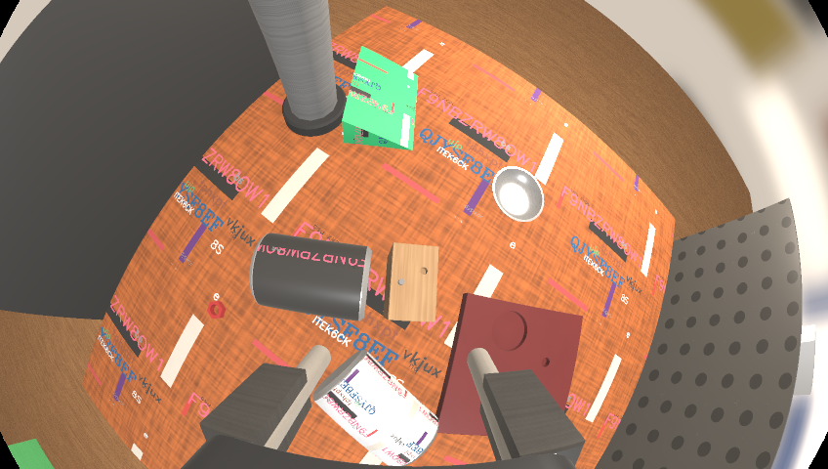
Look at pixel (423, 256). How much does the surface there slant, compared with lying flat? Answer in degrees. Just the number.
0
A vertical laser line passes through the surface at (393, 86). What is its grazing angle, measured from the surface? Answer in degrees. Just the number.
62
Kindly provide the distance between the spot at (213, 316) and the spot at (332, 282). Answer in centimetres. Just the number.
16.9
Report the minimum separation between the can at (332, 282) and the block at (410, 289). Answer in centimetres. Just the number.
1.8
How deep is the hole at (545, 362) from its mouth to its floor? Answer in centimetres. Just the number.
0.7
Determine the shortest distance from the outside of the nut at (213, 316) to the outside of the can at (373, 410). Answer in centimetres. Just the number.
13.7
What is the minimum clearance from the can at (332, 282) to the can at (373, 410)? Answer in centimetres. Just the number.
2.9
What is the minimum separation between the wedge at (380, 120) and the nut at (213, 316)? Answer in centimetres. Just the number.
25.0
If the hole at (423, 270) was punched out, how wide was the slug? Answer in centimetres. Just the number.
0.7
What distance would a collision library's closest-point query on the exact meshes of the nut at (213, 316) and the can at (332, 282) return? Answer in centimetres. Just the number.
6.1
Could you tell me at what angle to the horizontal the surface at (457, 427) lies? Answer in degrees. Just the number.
0
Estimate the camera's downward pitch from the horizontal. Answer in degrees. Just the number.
73
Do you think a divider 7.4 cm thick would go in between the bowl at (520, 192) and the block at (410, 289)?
Yes
